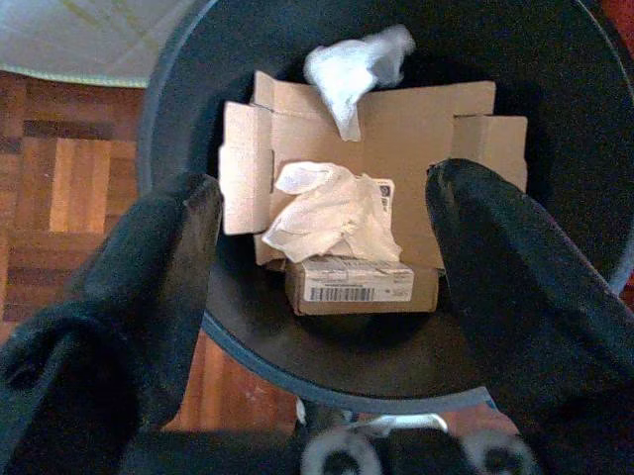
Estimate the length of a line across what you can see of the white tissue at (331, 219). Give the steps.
Physical size ≈ 8.0 cm
Edge pixels: (331, 163), (331, 251)
Size in pixels = 251 - 163 = 88 px
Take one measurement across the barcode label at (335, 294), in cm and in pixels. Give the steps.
Physical size ≈ 5.5 cm
Edge pixels: (310, 294), (373, 294)
Size in pixels = 373 - 310 = 63 px
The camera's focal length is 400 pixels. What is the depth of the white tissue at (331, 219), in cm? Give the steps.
Depth = focal length · physical size / size in pixels = 400 · 8.0 / 88 = 36.4 cm
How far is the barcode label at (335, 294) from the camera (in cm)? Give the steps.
Depth = focal length · physical size / size in pixels = 400 · 5.5 / 63 = 34.9 cm
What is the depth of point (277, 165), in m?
0.350
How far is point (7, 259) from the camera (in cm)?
57.0
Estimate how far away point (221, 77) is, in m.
0.290
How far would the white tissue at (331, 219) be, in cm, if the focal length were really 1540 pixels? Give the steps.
Depth = focal length · physical size / size in pixels = 1540 · 8.0 / 88 = 140.0 cm
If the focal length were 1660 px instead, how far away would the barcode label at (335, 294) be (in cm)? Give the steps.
Depth = focal length · physical size / size in pixels = 1660 · 5.5 / 63 = 144.9 cm
